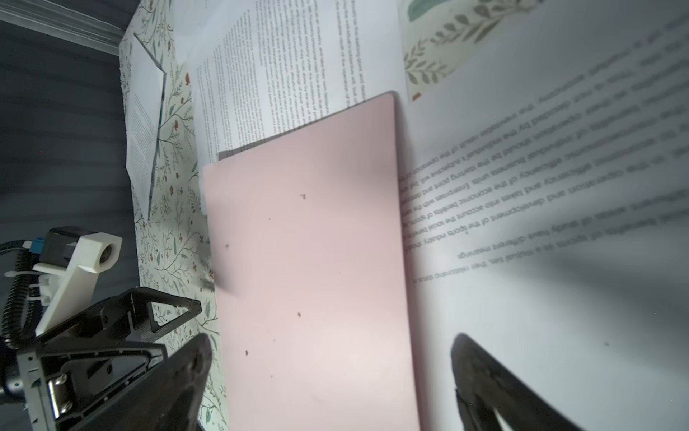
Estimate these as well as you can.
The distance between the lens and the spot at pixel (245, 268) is 0.238 metres.
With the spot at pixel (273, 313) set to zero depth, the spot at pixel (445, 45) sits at -0.084 metres.
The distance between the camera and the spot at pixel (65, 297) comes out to 0.220 metres.
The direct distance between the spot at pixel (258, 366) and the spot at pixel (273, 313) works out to 0.062 metres.
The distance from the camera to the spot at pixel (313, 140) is 0.190 metres.
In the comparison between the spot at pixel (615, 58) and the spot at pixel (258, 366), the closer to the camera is the spot at pixel (615, 58).
